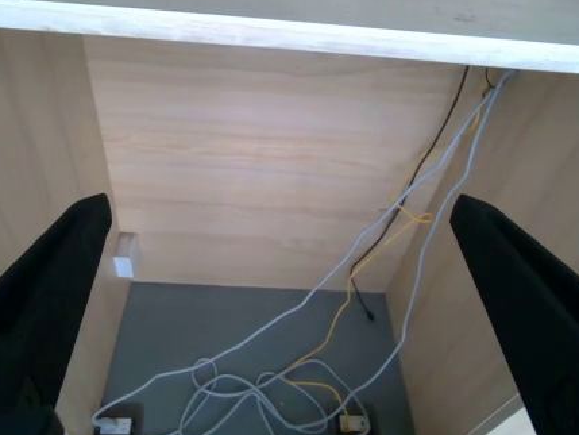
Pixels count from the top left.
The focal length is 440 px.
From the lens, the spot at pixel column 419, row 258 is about ninety-nine centimetres away.
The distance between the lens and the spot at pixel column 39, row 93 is fifty-three centimetres.
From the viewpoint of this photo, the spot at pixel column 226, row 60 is seventy-one centimetres away.
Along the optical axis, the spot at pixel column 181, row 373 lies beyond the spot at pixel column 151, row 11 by seventy-two centimetres.
